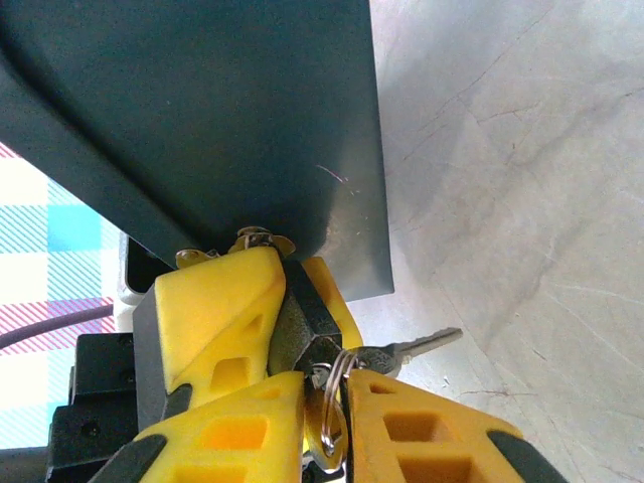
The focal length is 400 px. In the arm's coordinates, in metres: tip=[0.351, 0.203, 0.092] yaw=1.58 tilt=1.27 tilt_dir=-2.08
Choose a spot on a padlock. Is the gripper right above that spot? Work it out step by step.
Padlock: pixel (307, 337)
Going straight down, the gripper lands at: (569, 358)
Offset right in the image ≈ 0.001 m
Offset up in the image ≈ 0.014 m
Image right, in the arm's axes = (cos(yaw), sin(yaw)) = (cos(1.58), sin(1.58)) = (-0.009, 1.000)
Image up, in the arm's axes = (-sin(yaw), cos(yaw)) = (-1.000, -0.009)
Move = offset right × image right + offset up × image up = 0.001 × (-0.009, 1.000) + 0.014 × (-1.000, -0.009) = (-0.014, 0.001) m
Goal = tip + move = (0.351, 0.203) + (-0.014, 0.001) = (0.337, 0.204) m
Distance to move = √((-0.014)² + 0.001²) = 0.014 m
Lined up (within 0.02 m)? 0.014 < 0.02, so yes
